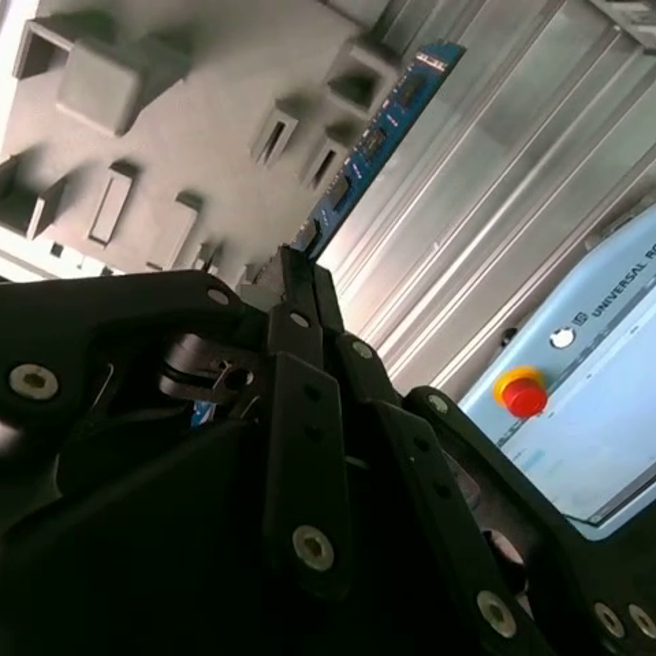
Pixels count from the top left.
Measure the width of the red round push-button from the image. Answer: 0.035 meters
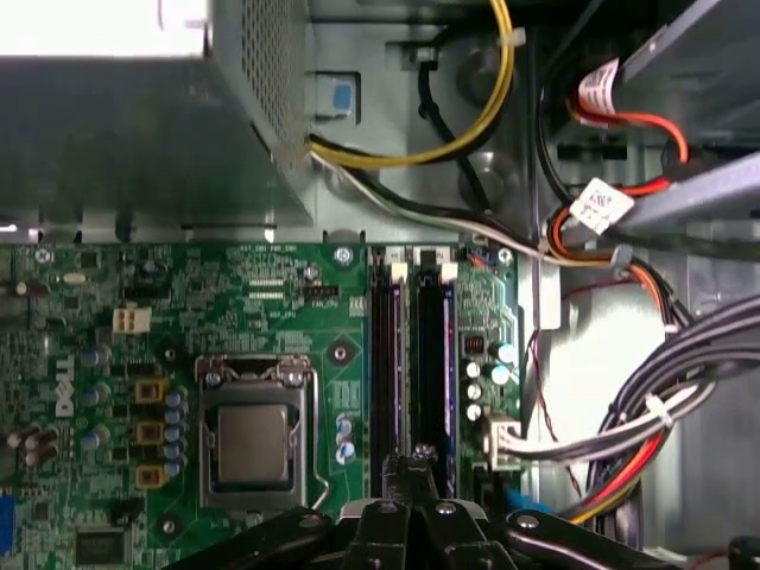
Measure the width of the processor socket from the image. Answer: 0.030 meters
